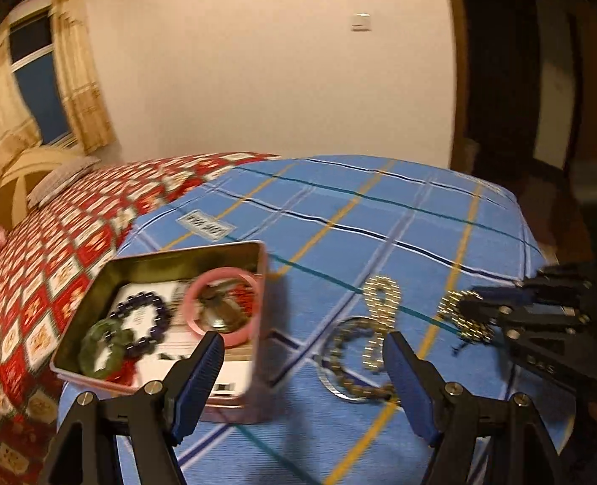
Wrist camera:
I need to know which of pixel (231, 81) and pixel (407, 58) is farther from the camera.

pixel (231, 81)

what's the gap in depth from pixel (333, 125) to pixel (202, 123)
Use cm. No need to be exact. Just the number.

41

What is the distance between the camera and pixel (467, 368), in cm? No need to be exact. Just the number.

15

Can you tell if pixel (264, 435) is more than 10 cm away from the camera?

yes

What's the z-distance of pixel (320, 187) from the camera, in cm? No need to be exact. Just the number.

39

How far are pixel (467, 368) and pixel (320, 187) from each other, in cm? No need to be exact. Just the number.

32

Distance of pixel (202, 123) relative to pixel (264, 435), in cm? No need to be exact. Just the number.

202

